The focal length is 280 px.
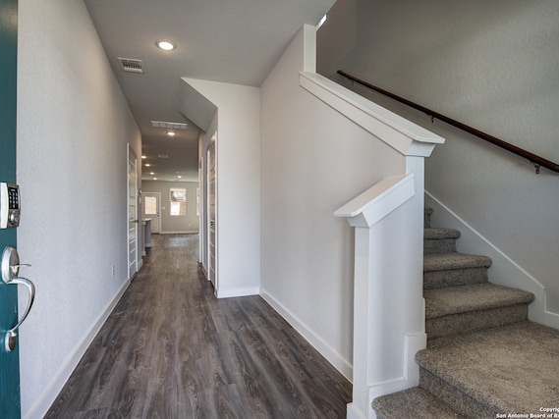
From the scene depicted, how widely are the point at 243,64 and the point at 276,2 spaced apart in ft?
3.00

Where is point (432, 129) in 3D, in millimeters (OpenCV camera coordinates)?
(1336, -706, 2536)

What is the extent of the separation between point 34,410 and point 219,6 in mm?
2745

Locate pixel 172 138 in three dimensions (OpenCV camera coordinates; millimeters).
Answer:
(-2304, -1517, 5956)

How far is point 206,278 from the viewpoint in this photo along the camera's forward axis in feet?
14.5

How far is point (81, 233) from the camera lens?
200 centimetres

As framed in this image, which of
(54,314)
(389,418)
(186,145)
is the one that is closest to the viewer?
(389,418)

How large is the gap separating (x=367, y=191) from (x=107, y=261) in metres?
2.63

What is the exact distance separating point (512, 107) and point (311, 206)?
57.9 inches

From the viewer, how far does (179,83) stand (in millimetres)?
3372

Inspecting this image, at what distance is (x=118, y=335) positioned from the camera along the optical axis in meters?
2.37

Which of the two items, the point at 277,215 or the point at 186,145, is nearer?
the point at 277,215

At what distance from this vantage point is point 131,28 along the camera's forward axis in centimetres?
233

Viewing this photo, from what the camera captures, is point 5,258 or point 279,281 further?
point 279,281

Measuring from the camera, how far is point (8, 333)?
2.33ft

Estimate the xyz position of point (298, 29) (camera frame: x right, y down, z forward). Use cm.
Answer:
(16, -155, 245)

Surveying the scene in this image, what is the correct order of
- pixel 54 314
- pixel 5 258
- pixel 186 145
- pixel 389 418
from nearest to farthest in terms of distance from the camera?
1. pixel 5 258
2. pixel 389 418
3. pixel 54 314
4. pixel 186 145

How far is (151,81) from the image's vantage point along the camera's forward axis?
331 cm

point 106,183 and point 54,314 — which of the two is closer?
point 54,314

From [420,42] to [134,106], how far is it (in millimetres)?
3739

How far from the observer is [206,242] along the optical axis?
4788 millimetres

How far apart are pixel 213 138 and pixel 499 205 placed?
2.97 metres

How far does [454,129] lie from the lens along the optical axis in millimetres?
2339
